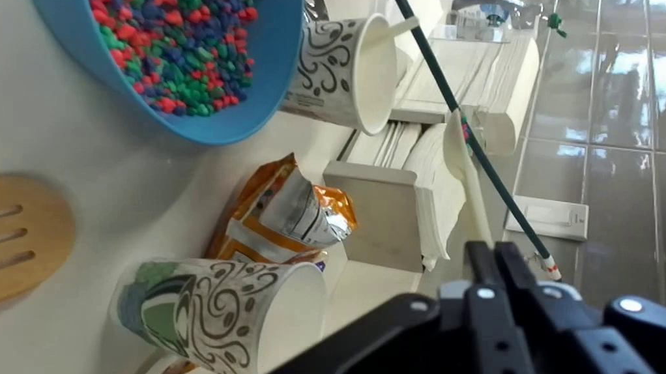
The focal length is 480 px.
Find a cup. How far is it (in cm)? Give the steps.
Location: (229, 313)
Edges: (215, 372), (219, 260)
Apparent size = sqrt((219 - 215)**2 + (372 - 260)**2) = 112 px
Real size ~ 6.6 cm
Distance from the camera = focal length * real size / apparent size = 480 * 6.6 / 112 = 28.3 cm
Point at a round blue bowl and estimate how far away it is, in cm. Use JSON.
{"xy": [220, 129], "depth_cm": 28.7}
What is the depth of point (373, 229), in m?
0.602
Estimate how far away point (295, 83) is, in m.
0.344
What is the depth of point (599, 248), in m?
0.672
